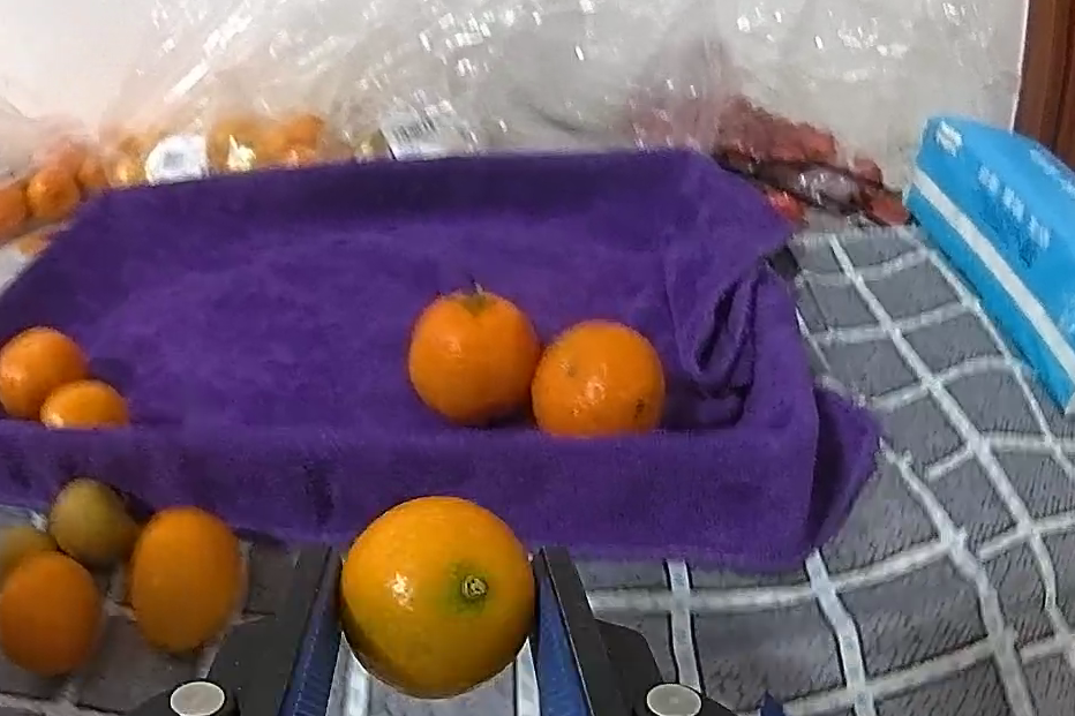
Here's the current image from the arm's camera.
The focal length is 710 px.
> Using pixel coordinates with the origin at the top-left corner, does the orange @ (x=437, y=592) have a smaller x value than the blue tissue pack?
yes
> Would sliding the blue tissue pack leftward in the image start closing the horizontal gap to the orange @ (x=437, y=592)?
yes
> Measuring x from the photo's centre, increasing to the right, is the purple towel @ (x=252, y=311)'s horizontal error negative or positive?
negative
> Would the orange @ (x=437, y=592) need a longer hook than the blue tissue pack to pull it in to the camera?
no
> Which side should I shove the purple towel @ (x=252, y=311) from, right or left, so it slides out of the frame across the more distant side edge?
left
